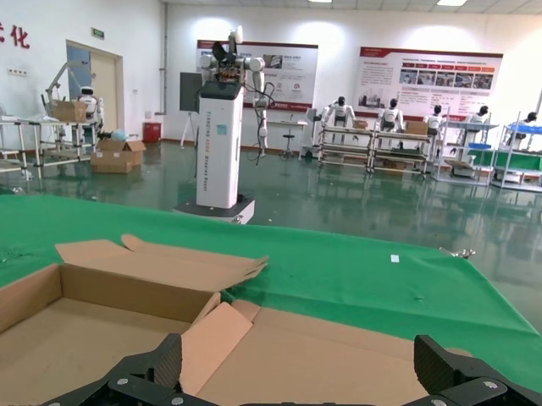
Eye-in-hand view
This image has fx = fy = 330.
The depth of the point at (124, 13) is 5.9 metres.
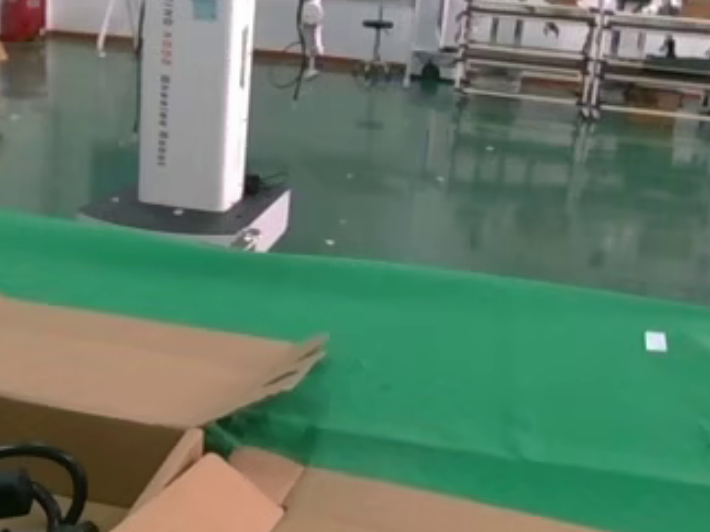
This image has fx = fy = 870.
The depth of the point at (416, 467) is 0.5 metres.
